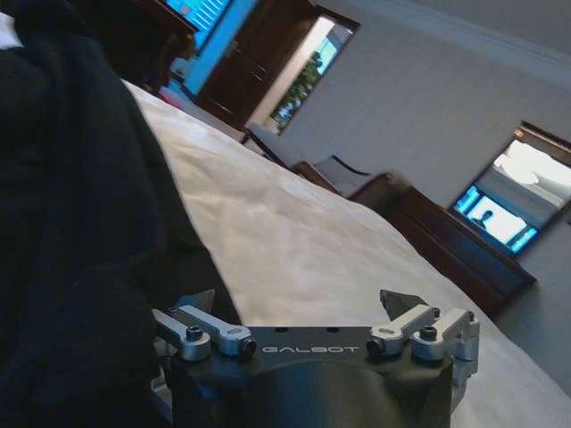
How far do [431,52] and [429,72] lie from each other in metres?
0.238

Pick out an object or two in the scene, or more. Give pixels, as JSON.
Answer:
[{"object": "black fabric", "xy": [81, 232]}]

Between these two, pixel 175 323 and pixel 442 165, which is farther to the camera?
pixel 442 165

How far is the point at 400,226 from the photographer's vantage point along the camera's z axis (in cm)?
298.5

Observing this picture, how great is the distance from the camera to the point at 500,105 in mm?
3166

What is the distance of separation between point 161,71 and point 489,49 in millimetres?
3131

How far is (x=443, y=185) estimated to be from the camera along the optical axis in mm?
3320

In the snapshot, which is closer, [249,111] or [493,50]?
[493,50]

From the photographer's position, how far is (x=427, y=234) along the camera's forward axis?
283.6 cm

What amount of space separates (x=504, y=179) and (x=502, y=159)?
0.610 feet

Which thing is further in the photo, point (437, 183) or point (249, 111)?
point (249, 111)

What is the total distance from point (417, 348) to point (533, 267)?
332.8 cm

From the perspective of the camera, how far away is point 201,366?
115 mm

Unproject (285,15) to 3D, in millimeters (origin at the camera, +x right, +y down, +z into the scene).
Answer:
(57, -2685, 4627)

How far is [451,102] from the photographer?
3440mm

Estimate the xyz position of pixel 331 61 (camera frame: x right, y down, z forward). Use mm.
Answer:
(636, -1981, 4448)

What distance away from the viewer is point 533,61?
306.9 cm

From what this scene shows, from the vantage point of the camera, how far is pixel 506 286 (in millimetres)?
2443
